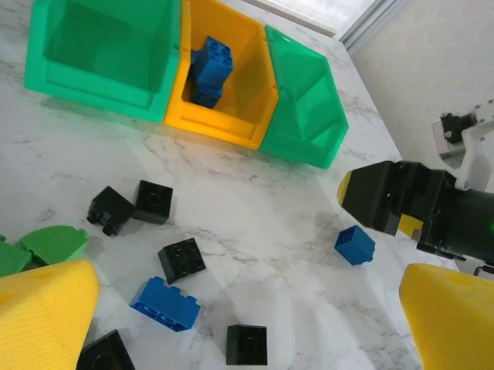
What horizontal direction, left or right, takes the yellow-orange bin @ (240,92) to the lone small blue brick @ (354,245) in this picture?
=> Right
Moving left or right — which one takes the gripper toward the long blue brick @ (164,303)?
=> Left
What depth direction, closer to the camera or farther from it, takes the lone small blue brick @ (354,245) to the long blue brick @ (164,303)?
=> Closer
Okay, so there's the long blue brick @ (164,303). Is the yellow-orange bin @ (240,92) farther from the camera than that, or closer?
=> Farther
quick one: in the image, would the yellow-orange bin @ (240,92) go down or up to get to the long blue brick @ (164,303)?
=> Down
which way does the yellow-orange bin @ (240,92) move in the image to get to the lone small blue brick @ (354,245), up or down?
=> Down
